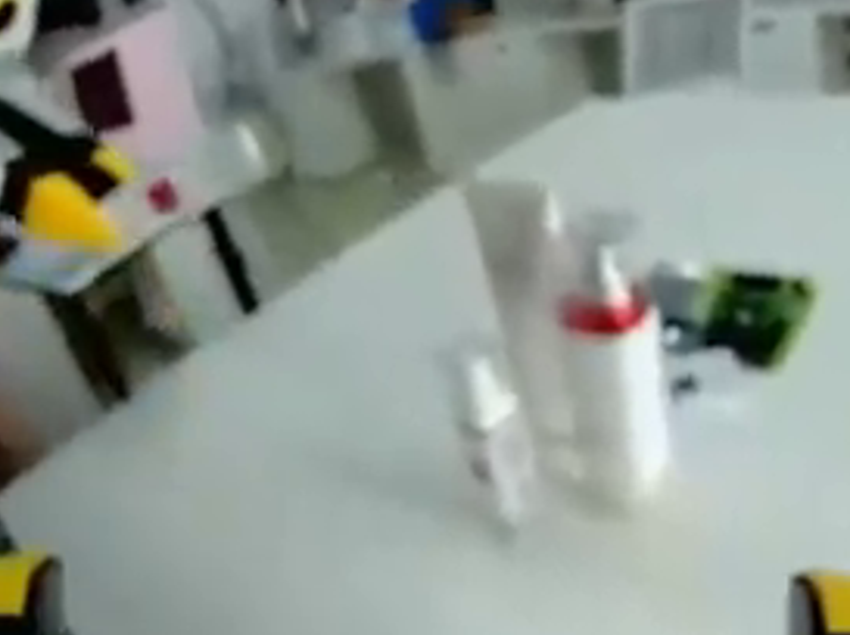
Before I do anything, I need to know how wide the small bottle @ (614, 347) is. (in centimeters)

I'd estimate 4.9 centimeters.

